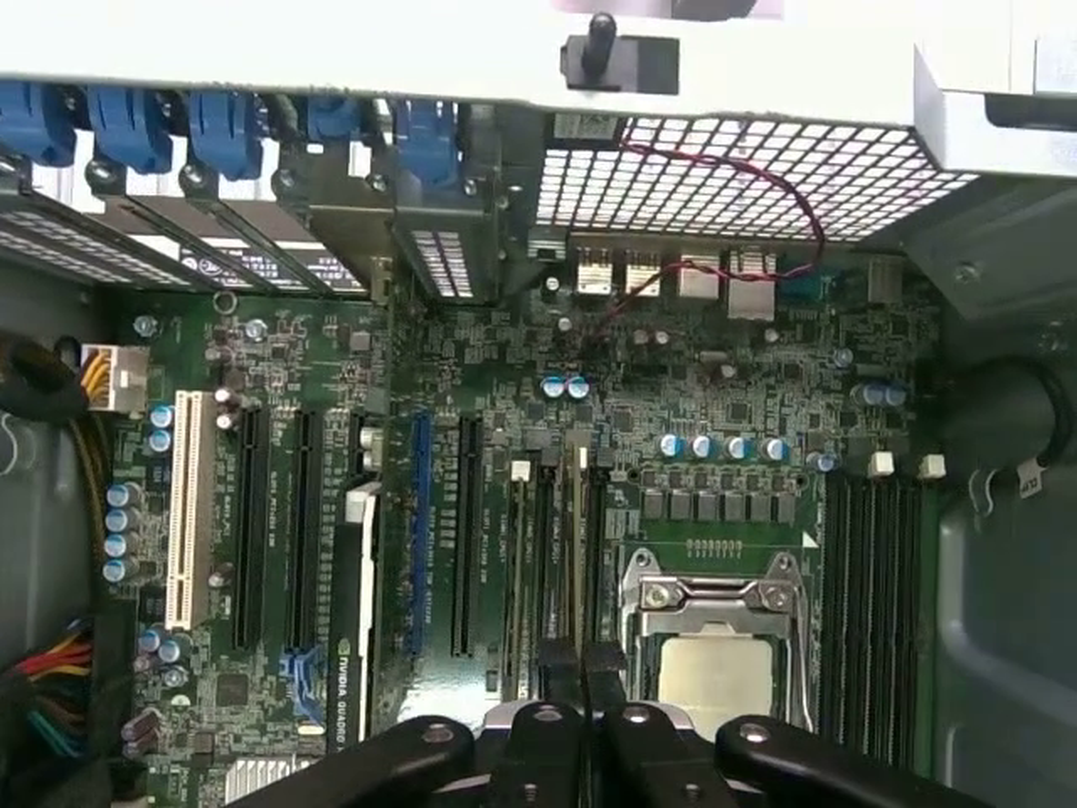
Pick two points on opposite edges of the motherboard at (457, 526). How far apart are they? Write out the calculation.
Physical span ~ 30.5 cm
Endpoints: (116, 551), (920, 494)
Span in the image = sqrt((920 - 116)**2 + (551 - 494)**2) = 806 px
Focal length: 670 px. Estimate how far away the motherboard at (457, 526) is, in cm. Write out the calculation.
Distance = focal length * physical span / span in the image = 670 * 30.5 / 806 = 25.4 cm
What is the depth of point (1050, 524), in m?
0.214
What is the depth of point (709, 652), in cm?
25.1
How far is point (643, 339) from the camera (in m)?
0.248
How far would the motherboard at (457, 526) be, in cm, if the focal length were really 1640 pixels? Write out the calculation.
Distance = focal length * physical span / span in the image = 1640 * 30.5 / 806 = 62.1 cm
